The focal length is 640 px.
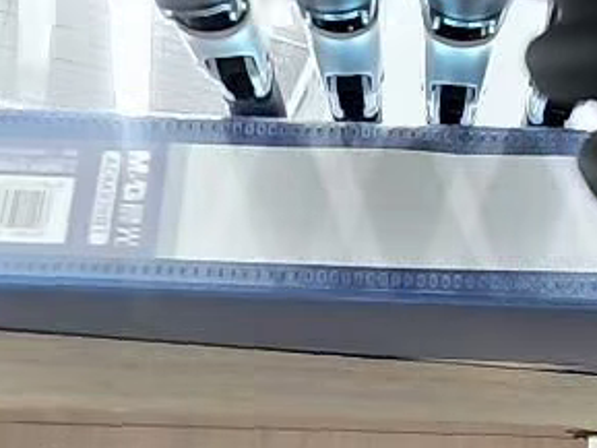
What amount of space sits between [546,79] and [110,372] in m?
0.121

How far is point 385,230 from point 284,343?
0.155 feet

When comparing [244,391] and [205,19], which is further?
[244,391]

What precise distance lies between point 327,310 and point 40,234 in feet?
0.168

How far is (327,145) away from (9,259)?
0.059 metres

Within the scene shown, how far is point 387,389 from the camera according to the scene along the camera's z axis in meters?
0.164

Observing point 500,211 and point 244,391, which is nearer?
point 500,211

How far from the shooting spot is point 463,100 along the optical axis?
157 millimetres

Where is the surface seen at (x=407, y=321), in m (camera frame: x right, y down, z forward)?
(0.021, 0.019, 0.125)

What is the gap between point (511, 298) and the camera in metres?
0.111

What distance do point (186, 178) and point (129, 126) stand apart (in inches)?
0.60

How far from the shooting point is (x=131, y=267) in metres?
0.120

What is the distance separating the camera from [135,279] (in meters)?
0.119

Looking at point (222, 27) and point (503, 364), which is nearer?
point (222, 27)

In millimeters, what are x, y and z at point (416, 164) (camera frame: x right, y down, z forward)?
(22, -11, 123)

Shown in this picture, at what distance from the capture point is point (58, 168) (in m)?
0.128

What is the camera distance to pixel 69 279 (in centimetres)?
12.0

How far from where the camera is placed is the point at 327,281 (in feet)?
0.378

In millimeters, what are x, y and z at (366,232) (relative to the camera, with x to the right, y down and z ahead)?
(12, 1, 118)

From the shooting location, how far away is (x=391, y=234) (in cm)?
11.8
